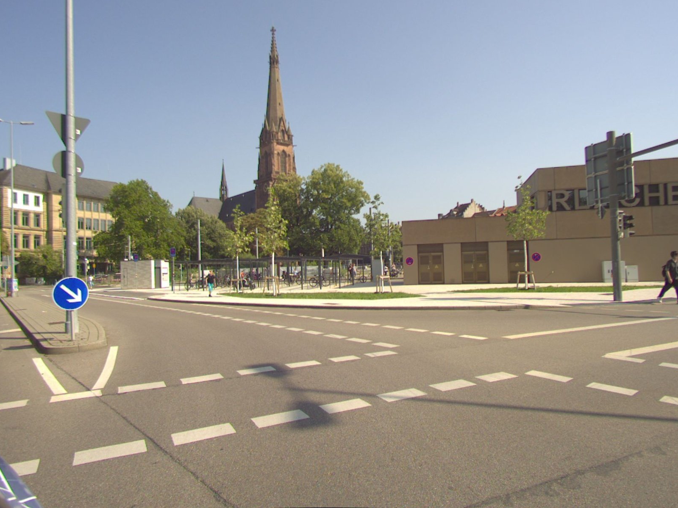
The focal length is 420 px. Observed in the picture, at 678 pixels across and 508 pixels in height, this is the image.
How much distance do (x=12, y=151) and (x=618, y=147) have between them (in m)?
36.4

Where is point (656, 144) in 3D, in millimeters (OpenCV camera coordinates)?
(10774, -3604, 14627)

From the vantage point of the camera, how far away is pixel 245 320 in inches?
461

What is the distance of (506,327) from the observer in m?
9.36

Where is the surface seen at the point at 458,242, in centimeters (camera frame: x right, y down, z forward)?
(833, -76, 2975)

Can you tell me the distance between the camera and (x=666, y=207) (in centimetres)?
2668

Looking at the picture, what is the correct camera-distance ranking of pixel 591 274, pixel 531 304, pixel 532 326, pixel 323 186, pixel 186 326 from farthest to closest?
pixel 323 186
pixel 591 274
pixel 531 304
pixel 186 326
pixel 532 326

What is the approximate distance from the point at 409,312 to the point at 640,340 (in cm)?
681

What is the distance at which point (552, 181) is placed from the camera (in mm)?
28267

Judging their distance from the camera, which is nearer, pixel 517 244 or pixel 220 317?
pixel 220 317

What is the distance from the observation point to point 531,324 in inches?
381

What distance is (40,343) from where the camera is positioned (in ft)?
24.8

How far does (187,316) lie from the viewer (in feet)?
43.6

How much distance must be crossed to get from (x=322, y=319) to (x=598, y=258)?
23.5 metres

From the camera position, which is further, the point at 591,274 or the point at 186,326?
the point at 591,274

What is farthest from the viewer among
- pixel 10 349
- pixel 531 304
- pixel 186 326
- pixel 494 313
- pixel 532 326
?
pixel 531 304

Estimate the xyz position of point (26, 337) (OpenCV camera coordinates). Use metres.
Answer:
(-7.01, 1.82, 9.31)

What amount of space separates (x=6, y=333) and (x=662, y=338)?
46.2 feet

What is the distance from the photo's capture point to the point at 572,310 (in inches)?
496

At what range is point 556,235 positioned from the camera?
92.5ft

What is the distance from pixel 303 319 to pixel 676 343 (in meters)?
8.03

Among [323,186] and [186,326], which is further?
[323,186]

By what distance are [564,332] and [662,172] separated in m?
25.1
